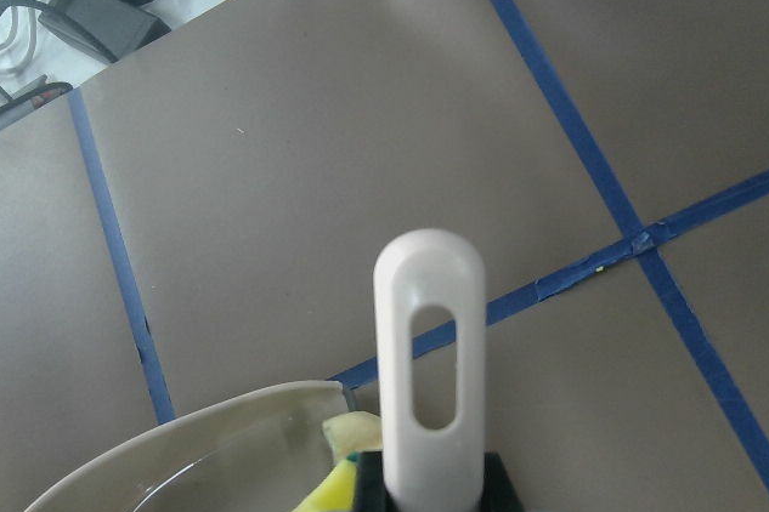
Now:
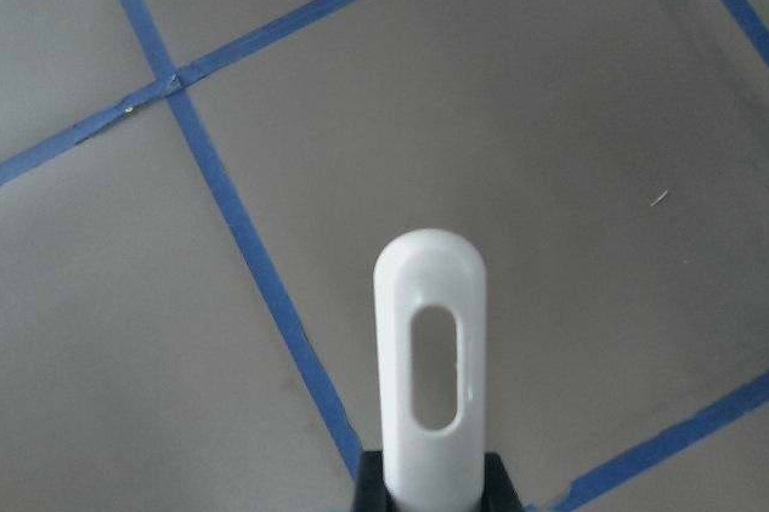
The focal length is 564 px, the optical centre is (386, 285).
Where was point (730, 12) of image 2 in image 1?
out of view
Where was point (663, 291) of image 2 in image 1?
out of view
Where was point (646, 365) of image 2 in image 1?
out of view
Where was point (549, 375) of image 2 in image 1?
out of view
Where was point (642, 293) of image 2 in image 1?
out of view
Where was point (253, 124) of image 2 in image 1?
[738, 288]
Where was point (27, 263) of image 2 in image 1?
[501, 419]
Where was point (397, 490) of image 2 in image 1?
moved
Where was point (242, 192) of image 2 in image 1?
[732, 361]
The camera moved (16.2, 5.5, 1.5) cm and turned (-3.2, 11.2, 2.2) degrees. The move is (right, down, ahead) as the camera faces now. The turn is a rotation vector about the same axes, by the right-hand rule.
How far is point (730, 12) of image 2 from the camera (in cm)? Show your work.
Same point in image 1: out of view, so can't triangulate
Estimated depth ≈ 25.0 cm
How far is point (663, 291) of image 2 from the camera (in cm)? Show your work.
Same point in image 1: out of view, so can't triangulate
Estimated depth ≈ 23.3 cm
